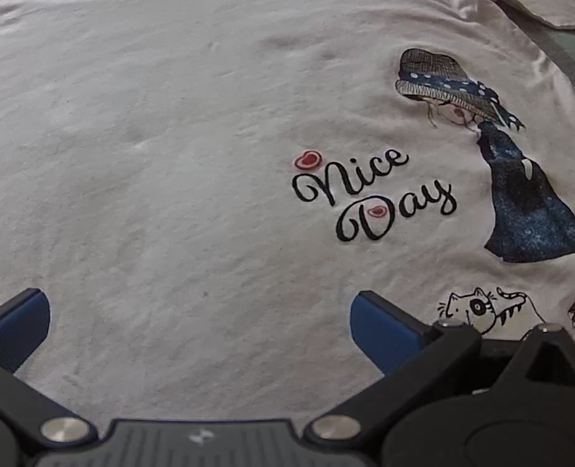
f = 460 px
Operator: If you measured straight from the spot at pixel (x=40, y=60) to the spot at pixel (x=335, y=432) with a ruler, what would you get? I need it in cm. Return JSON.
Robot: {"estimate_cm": 26.8}
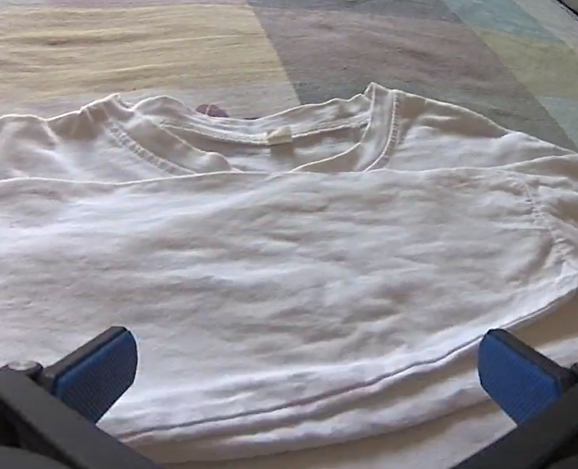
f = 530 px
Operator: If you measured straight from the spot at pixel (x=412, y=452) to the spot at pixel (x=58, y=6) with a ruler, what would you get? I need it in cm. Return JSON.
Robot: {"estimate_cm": 40.0}
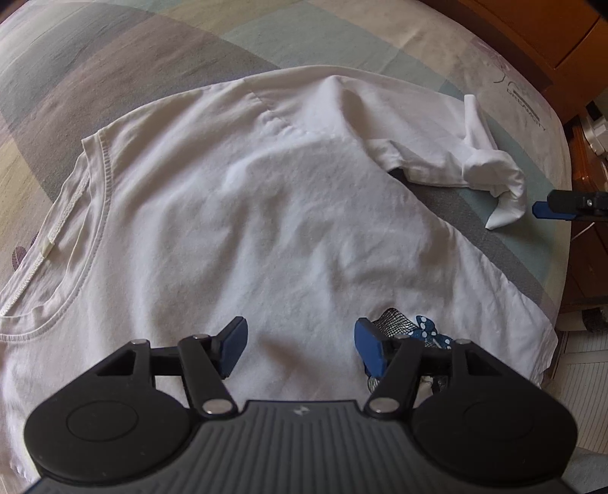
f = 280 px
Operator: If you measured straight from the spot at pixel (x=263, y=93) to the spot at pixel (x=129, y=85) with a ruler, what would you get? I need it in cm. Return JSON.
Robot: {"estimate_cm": 13.9}
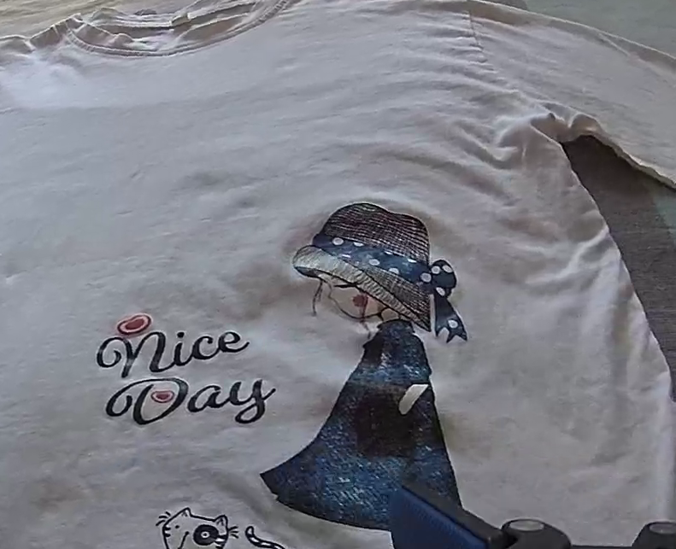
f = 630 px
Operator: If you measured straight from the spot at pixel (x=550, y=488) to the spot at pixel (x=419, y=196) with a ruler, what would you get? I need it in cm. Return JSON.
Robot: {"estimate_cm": 15.3}
